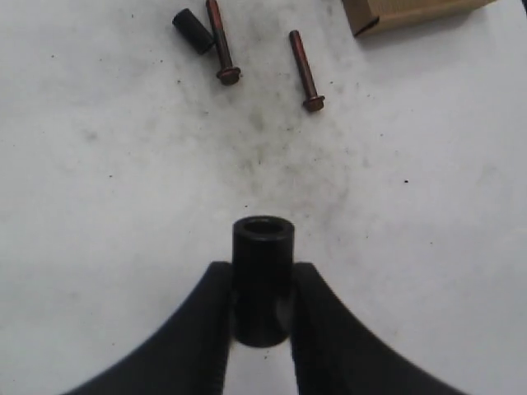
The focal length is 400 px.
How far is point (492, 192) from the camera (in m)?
0.41
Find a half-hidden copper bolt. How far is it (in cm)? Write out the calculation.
Location: (314, 103)
Opposite edges: (301, 38), (316, 110)
Size in the image = sqrt((316 - 301)**2 + (110 - 38)**2) = 74 px
Physical size ~ 6.7 cm
Depth = focal length * physical size / size in the image = 400 * 6.7 / 74 = 36.2 cm
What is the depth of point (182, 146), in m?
0.33
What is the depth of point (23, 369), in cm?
28.5
